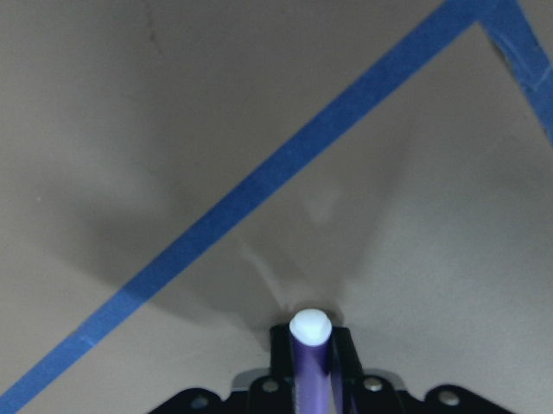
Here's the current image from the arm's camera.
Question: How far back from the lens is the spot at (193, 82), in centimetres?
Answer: 11.0 centimetres.

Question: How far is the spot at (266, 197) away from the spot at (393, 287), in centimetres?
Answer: 6.1 centimetres.

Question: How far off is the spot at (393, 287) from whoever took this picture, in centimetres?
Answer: 14.9 centimetres.

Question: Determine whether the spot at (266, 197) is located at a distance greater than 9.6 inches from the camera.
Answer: No.

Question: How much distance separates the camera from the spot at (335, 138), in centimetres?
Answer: 12.0 centimetres.

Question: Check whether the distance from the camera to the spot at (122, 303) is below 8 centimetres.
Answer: No.

